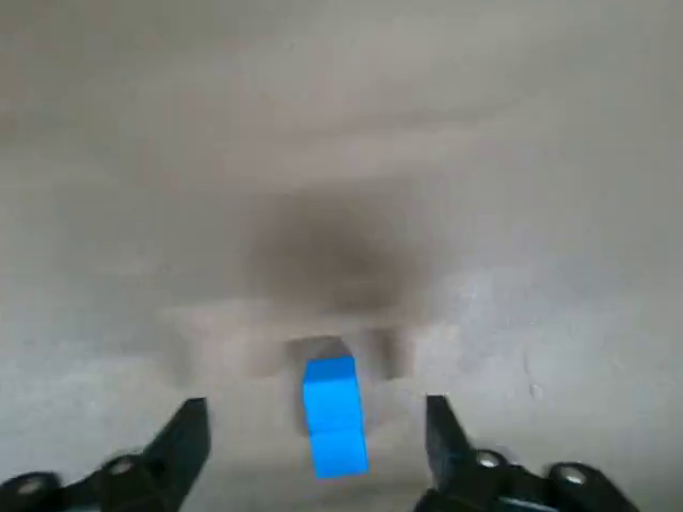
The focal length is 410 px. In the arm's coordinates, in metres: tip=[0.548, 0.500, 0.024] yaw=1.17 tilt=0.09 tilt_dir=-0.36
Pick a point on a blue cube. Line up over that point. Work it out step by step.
Blue cube: pixel (333, 421)
Going straight down, the gripper lands at: (320, 402)
Offset right in the image ≈ 0.005 m
Offset up in the image ≈ 0.000 m
Image right, in the arm's axes = (cos(yaw), sin(yaw)) = (cos(1.17), sin(1.17)) = (0.390, 0.921)
Image up, in the arm's axes = (-sin(yaw), cos(yaw)) = (-0.921, 0.390)
Move = offset right × image right + offset up × image up = 0.005 × (0.390, 0.921) + 0.000 × (-0.921, 0.390) = (0.002, 0.005) m
Goal = tip + move = (0.548, 0.500) + (0.002, 0.005) = (0.550, 0.505) m
Distance to move = √(0.002² + 0.005²) = 0.005 m
Lined up already (within 0.02 m)? 0.005 < 0.02, so yes
